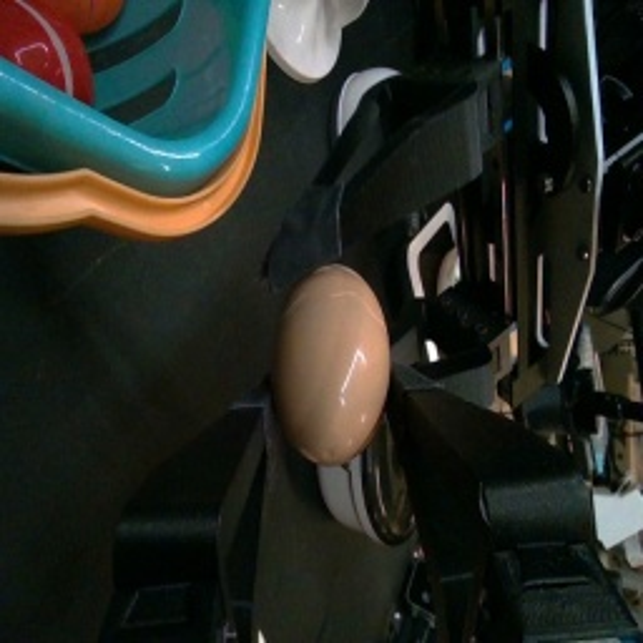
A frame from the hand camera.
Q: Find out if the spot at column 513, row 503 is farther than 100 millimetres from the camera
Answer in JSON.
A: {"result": false}
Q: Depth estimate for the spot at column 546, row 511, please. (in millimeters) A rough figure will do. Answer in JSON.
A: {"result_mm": 72}
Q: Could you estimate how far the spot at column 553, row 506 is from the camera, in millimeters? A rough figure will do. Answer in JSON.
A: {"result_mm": 72}
